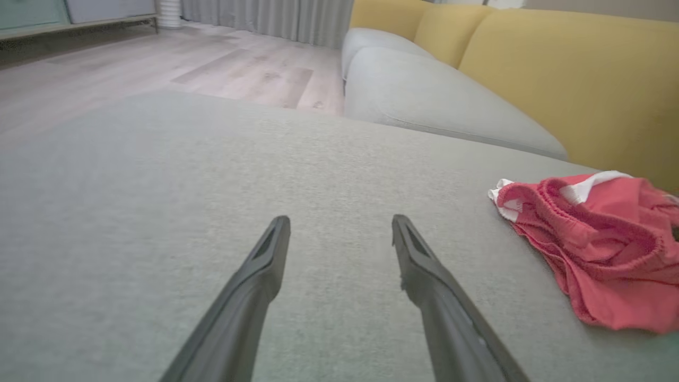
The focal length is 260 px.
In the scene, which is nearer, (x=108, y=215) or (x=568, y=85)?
(x=108, y=215)

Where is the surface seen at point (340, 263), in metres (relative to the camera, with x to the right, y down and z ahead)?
(0.001, 0.044, 0.188)

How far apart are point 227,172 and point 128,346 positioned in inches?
6.07

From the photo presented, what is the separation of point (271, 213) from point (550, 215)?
237mm

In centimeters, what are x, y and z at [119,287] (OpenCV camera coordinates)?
(-13.3, 5.1, 15.1)

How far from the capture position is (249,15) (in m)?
3.133

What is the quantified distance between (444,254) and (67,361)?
24.4cm

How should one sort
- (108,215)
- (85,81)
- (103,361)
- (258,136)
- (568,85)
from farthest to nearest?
(85,81) > (568,85) > (258,136) > (108,215) > (103,361)

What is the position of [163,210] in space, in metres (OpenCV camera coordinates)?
(-0.136, 0.006, 0.198)

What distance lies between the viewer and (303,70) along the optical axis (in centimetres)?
211.8

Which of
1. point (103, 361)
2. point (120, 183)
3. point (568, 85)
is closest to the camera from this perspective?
point (103, 361)

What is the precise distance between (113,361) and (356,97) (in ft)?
2.884

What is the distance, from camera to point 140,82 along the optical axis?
1.344m

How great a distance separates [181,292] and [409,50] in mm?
1719

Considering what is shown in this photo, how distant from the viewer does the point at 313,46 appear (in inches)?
123.05

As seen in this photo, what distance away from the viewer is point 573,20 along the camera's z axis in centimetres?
78.6

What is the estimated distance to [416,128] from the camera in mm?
604

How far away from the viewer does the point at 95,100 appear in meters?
1.107

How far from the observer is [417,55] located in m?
1.357

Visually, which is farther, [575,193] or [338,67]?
[338,67]

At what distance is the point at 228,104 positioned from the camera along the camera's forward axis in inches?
15.17

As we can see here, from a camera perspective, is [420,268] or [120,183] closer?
[420,268]

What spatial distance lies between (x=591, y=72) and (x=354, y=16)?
2.325m
